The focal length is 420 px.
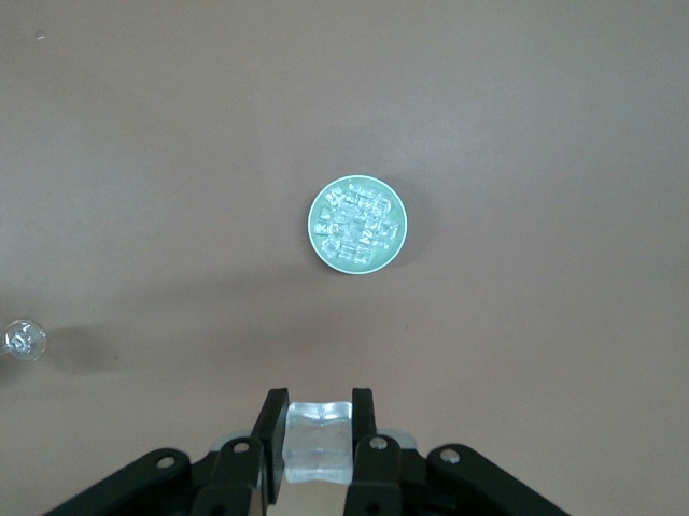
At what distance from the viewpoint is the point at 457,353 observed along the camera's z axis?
644 millimetres

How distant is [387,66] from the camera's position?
1.916 ft

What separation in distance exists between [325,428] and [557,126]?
0.594m

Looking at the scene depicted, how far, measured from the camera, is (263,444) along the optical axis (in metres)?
0.122

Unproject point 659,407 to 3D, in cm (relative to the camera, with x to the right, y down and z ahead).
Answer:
(49.0, 23.3, 64.8)

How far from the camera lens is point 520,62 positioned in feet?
1.895

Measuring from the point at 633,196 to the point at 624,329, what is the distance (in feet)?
0.662

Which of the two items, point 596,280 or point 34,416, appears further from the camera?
point 34,416

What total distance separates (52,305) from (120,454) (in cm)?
26.9

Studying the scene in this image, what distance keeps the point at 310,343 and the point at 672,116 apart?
2.024ft

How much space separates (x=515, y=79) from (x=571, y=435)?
21.88 inches

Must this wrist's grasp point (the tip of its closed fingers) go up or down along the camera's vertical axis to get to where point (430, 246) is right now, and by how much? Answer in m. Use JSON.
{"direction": "up", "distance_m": 0.079}

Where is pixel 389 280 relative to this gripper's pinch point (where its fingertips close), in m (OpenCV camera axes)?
(0.074, -0.029, 0.466)

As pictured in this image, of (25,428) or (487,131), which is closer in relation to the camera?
(487,131)

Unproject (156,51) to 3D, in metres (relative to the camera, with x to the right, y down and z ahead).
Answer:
(-0.272, -0.299, 0.591)

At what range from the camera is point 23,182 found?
0.624m

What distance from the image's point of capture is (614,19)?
1.857 feet

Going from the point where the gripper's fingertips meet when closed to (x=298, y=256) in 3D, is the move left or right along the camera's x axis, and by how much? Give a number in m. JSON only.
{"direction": "left", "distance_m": 0.062}

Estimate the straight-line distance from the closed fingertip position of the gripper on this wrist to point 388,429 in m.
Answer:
0.545

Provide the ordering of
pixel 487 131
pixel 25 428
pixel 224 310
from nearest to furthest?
pixel 487 131 < pixel 224 310 < pixel 25 428

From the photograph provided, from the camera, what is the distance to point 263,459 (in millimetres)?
115

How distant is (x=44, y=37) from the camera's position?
0.593 metres

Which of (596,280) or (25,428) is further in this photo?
(25,428)

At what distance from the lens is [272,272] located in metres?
0.633

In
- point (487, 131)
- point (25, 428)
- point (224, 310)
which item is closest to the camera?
point (487, 131)

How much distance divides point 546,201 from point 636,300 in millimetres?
208

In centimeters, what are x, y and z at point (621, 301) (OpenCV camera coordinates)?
(41.5, 6.3, 62.4)
